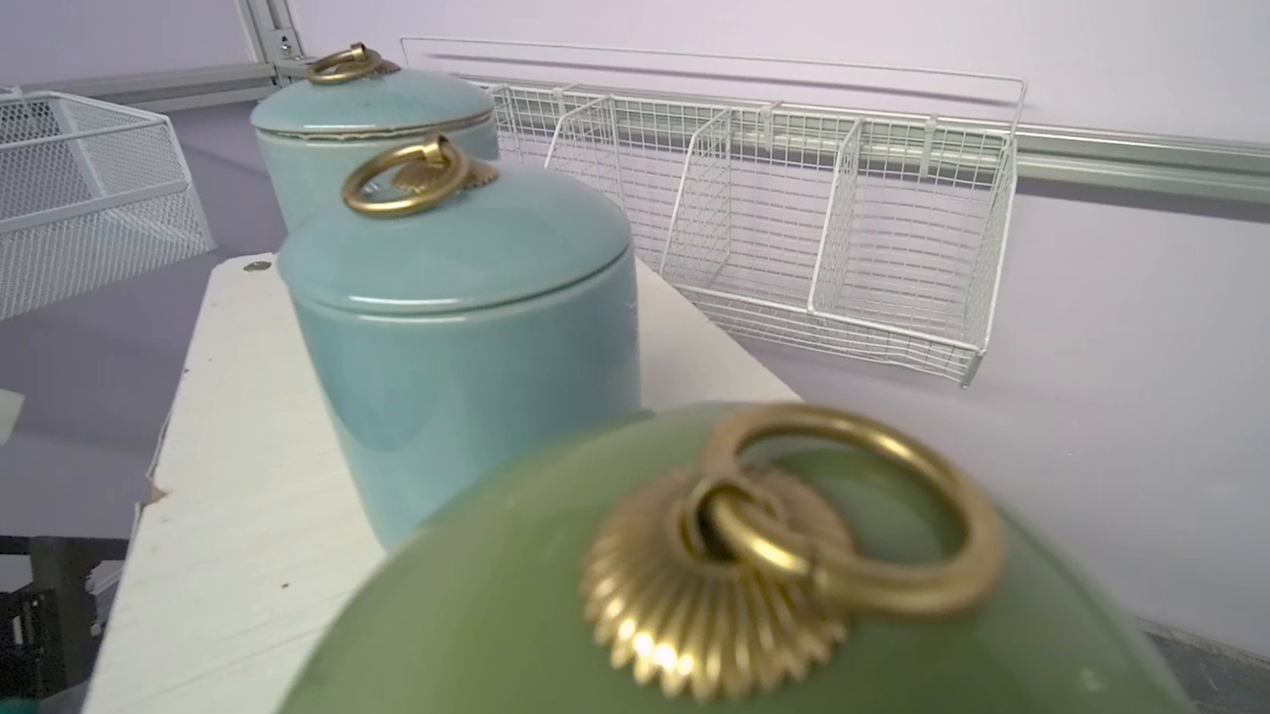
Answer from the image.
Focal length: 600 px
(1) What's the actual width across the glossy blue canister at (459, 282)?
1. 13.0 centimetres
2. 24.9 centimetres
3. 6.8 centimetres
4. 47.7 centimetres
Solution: 3
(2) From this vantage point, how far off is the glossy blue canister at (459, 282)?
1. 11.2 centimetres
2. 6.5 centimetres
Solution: 1
